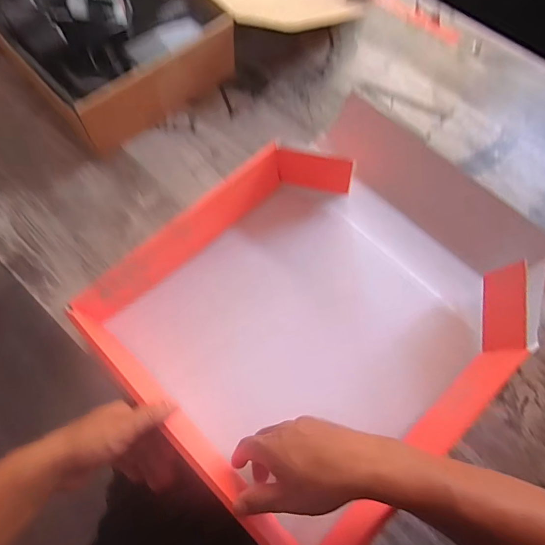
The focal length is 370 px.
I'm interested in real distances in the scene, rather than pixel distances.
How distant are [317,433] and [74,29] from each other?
2.128 ft

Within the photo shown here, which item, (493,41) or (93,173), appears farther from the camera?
(493,41)

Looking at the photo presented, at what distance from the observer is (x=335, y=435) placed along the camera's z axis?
30.4cm

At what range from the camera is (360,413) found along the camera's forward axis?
1.459ft

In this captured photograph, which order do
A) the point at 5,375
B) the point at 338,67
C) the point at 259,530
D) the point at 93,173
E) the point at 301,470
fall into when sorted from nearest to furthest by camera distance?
the point at 301,470, the point at 259,530, the point at 93,173, the point at 338,67, the point at 5,375

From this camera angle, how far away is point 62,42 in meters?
0.573

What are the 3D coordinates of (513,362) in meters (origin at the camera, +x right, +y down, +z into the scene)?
(0.242, 0.094, 0.388)

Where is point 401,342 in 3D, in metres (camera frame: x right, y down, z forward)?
(0.158, 0.090, 0.468)

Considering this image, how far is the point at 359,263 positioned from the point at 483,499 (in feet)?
0.963

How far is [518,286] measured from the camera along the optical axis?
41.9 centimetres

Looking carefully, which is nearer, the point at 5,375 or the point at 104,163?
the point at 104,163

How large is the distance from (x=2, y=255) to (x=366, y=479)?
0.517m

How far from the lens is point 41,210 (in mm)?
512

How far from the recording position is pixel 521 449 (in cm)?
41.8

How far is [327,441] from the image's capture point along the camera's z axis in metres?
0.297

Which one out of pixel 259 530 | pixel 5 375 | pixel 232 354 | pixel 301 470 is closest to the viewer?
pixel 301 470

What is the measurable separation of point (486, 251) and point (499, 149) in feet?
0.643

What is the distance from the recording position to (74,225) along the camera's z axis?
0.504m

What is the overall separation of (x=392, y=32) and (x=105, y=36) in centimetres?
47.0

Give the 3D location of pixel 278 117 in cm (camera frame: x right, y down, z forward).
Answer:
(0.5, -23.1, 59.7)

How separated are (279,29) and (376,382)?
1.636 ft

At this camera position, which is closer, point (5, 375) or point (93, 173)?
point (93, 173)

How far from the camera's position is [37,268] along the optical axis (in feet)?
1.557
